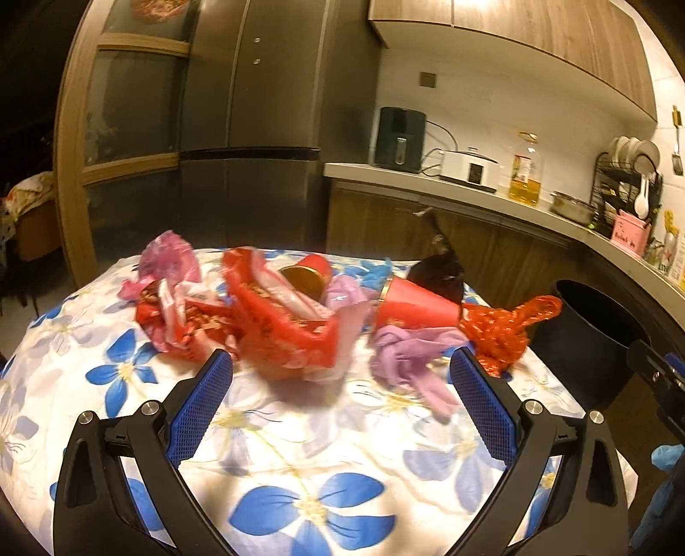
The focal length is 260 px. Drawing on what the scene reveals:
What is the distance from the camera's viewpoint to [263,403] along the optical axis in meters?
0.192

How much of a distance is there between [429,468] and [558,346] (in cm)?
26.9

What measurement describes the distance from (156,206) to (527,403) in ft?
4.694

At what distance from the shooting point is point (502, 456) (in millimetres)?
56

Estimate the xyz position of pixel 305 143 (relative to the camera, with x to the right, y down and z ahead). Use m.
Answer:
(-0.113, -0.433, 0.754)

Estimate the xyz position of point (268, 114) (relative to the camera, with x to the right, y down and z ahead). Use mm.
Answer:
(-244, -559, 746)

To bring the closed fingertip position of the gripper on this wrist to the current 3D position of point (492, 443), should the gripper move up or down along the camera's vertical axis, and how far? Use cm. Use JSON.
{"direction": "down", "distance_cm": 1.9}

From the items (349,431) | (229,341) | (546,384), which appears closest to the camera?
(349,431)

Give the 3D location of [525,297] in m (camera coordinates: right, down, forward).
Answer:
(0.682, 0.064, 0.804)

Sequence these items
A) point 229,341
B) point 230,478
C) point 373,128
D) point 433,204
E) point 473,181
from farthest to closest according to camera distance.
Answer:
point 373,128 > point 473,181 > point 433,204 > point 229,341 > point 230,478

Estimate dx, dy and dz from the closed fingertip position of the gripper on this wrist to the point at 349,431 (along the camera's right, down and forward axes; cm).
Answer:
(0.7, 8.4, 5.2)

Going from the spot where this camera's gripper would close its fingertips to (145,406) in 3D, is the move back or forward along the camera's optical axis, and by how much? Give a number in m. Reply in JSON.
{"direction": "back", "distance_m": 0.070}

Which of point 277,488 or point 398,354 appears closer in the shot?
point 277,488

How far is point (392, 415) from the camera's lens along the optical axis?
0.198 meters

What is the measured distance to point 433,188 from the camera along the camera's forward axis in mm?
785

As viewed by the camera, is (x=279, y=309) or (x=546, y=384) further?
(x=546, y=384)

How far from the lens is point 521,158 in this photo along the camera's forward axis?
881mm

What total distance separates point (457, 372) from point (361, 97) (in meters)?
1.265

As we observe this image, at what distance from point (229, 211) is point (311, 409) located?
0.946 m

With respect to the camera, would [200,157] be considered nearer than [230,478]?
No

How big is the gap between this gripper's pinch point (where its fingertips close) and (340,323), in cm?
5.5

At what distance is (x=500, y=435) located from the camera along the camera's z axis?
0.198 ft

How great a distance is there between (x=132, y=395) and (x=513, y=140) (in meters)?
1.602

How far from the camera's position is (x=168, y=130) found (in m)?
0.951

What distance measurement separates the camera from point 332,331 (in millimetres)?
175

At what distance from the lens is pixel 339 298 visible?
0.287 m

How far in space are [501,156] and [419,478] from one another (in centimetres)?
144.0
